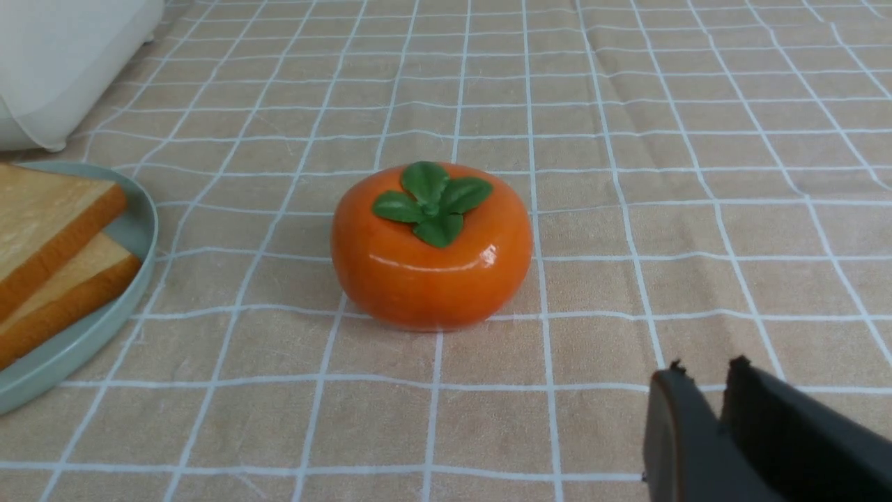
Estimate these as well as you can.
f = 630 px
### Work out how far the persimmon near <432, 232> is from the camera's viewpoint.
10.3 inches

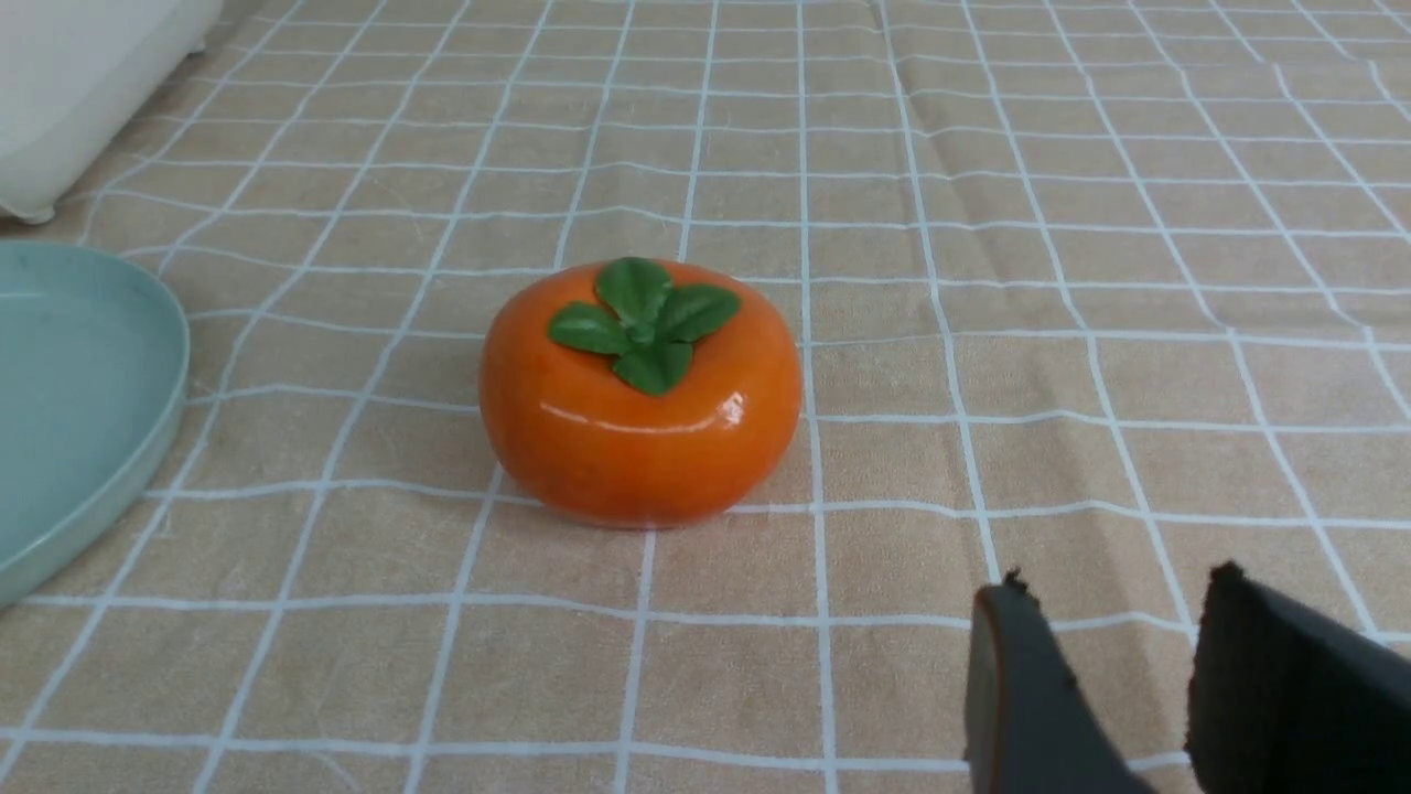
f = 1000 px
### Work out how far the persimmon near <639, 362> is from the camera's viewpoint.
10.3 inches

